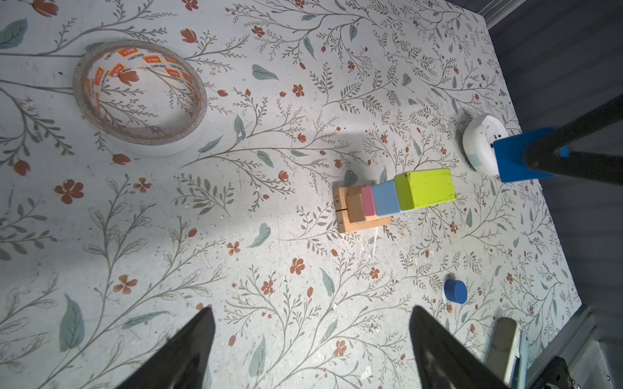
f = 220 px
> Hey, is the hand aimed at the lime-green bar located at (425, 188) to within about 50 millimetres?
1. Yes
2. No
2. No
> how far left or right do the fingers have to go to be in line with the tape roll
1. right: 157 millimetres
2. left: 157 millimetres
2. left: 157 millimetres
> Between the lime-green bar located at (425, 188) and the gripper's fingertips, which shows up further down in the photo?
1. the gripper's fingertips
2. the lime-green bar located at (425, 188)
1. the gripper's fingertips
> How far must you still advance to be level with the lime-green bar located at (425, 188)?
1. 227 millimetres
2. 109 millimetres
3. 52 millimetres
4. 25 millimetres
2. 109 millimetres
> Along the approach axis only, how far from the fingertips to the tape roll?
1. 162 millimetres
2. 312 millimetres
1. 162 millimetres
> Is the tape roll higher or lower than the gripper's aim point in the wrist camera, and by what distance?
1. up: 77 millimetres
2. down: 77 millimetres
1. up: 77 millimetres
